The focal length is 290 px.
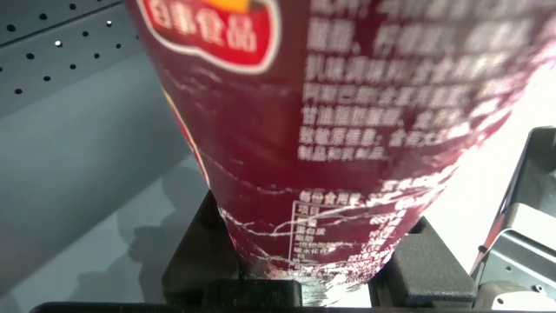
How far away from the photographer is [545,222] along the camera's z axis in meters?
0.346

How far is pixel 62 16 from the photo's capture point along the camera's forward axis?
24.6 cm

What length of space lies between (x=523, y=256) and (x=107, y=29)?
0.533m

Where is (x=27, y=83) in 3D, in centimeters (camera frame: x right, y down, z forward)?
(-22.0, -6.7, 24.7)

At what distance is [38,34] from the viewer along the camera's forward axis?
0.239 m

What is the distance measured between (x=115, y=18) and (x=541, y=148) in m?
0.599

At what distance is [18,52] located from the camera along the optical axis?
0.770 feet

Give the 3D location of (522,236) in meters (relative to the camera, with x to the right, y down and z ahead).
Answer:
(0.294, 0.092, 0.337)

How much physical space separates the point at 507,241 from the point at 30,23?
0.543 m

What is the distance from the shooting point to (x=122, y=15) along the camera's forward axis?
0.934 feet

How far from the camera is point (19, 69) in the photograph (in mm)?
240

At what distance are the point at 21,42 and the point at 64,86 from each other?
0.045 metres

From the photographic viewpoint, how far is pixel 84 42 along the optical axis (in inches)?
10.53

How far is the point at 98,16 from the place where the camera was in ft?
0.880

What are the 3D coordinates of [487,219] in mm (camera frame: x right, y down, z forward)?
(289, 82, 386)

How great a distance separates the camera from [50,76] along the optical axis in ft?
0.849
